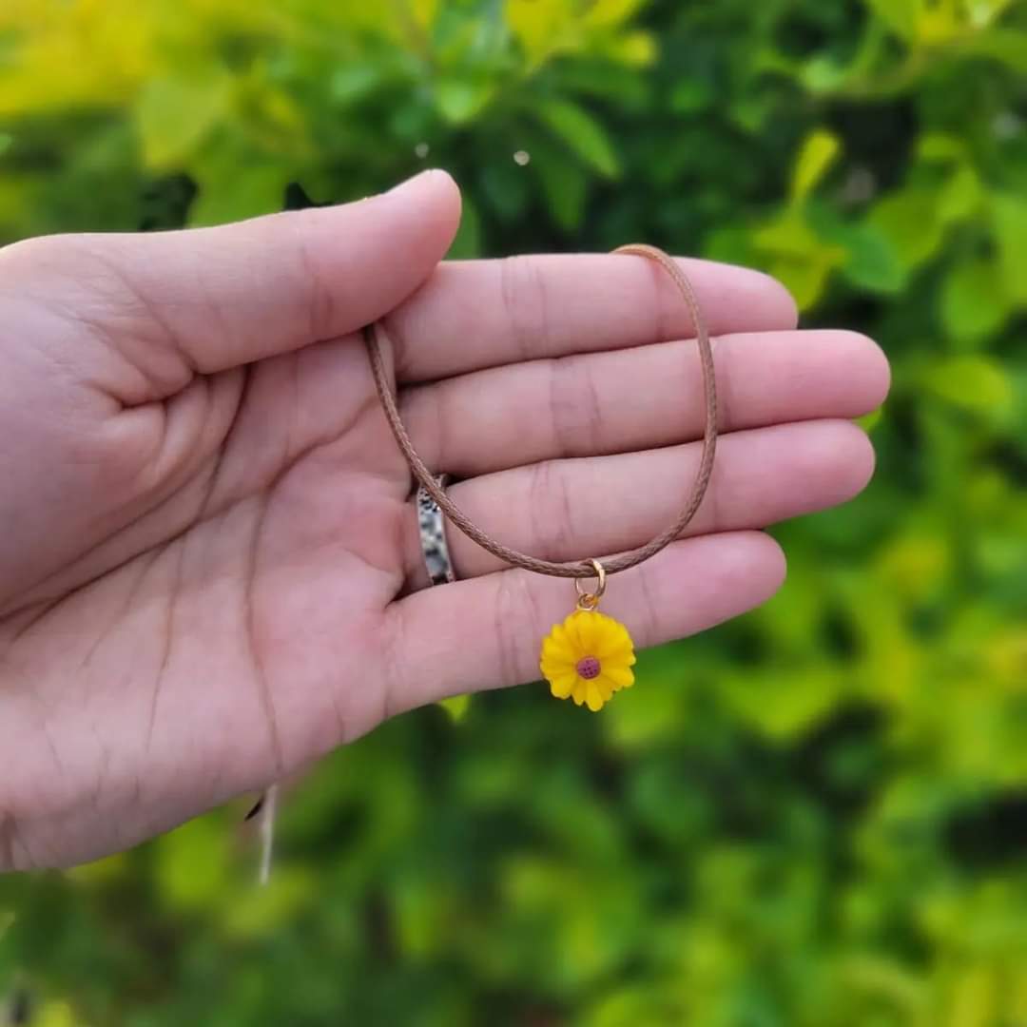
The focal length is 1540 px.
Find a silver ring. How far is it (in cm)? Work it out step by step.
Position in the image: (434, 536)
Endpoints: (435, 478), (439, 583)
Span in pixels = √((439 - 435)² + (583 - 478)²) = 105 px
True span ≈ 1.7 cm
Depth = focal length · true span / span in pixels = 1540 · 1.7 / 105 = 24.9 cm
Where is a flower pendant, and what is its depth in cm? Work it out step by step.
Position in the image: (588, 658)
Endpoints: (576, 704), (600, 613)
Span in pixels = √((600 - 576)² + (704 - 613)²) = 94 px
True span ≈ 1.5 cm
Depth = focal length · true span / span in pixels = 1540 · 1.5 / 94 = 24.6 cm
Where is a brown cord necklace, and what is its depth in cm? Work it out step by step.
Position in the image: (586, 632)
Endpoints: (577, 703), (614, 251)
Span in pixels = √((614 - 577)² + (703 - 251)²) = 454 px
True span ≈ 7.1 cm
Depth = focal length · true span / span in pixels = 1540 · 7.1 / 454 = 24.1 cm
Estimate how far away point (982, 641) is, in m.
0.28
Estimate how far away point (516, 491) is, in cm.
25.4
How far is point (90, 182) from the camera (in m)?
0.27
